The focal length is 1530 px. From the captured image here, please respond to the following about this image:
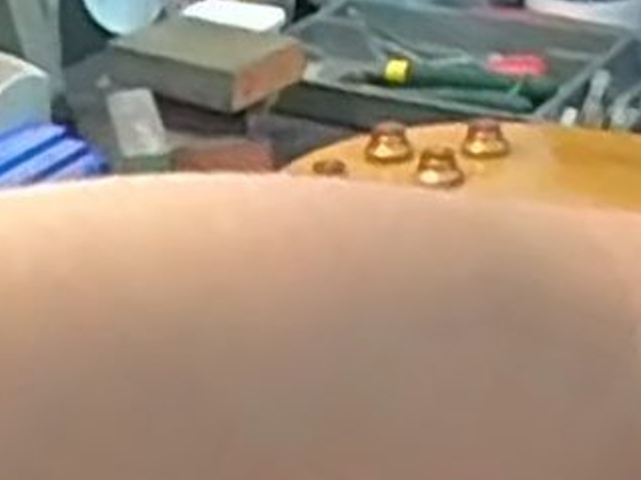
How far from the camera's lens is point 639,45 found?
1037mm

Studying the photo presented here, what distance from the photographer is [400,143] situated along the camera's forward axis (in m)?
0.795

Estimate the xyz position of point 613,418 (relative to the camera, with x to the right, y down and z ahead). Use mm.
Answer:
(39, 23, 209)

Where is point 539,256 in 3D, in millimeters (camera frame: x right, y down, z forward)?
(31, 2, 218)

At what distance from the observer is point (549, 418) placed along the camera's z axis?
0.205 meters

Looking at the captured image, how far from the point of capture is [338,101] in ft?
3.149

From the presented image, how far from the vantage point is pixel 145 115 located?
2.653ft

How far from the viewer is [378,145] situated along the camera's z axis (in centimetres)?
79.4

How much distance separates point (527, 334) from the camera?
210mm

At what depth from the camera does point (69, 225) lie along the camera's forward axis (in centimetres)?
18.1

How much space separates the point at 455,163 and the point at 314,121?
20.2cm

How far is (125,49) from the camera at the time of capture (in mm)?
912

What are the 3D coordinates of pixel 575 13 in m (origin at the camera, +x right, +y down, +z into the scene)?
(0.186, -0.166, 1.124)
